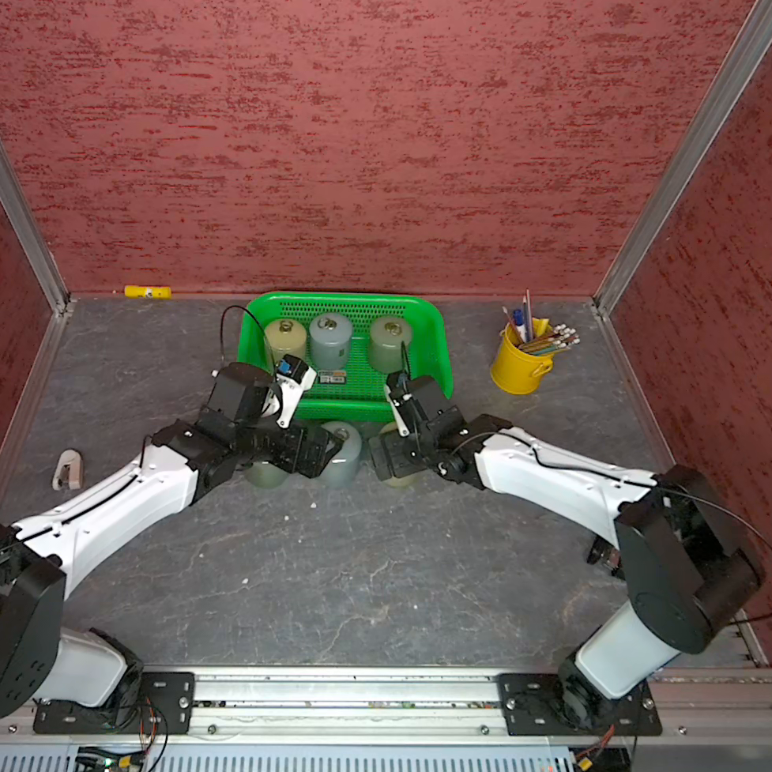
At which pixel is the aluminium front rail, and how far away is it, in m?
(247, 726), 0.746 m
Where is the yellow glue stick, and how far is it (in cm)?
(152, 291), 124.7 cm
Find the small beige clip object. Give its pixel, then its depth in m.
(69, 463), 0.960 m
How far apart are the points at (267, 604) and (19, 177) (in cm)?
85.5
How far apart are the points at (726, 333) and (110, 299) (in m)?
1.147
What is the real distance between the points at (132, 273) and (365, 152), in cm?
55.9
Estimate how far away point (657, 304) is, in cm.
110.5
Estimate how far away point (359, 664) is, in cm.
79.1
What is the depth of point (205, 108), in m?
0.939
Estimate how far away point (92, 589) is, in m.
0.849
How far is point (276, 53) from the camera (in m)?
0.866
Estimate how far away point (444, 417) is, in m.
0.719
